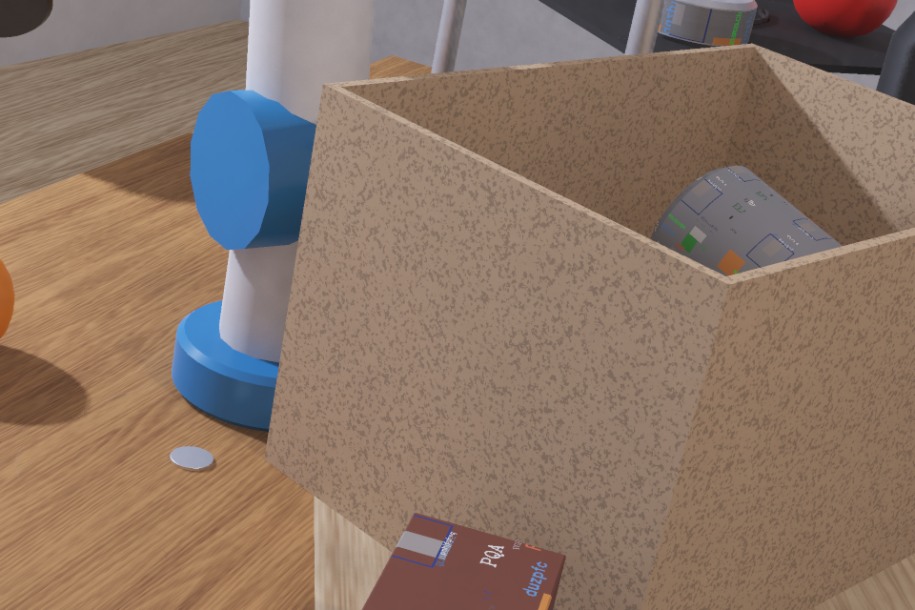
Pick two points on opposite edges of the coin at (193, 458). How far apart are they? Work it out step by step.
Actual size ~ 2.3 cm
Opposite edges: (170, 458), (213, 458)
Size in pixels = 213 - 170 = 43 px
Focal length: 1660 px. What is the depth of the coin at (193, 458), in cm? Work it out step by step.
Depth = focal length * actual size / size in pixels = 1660 * 2.3 / 43 = 88.8 cm
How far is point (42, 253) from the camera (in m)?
1.13
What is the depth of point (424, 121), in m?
0.90
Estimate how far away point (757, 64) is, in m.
1.10
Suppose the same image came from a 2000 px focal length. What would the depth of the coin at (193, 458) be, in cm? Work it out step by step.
Depth = focal length * actual size / size in pixels = 2000 * 2.3 / 43 = 107.0 cm
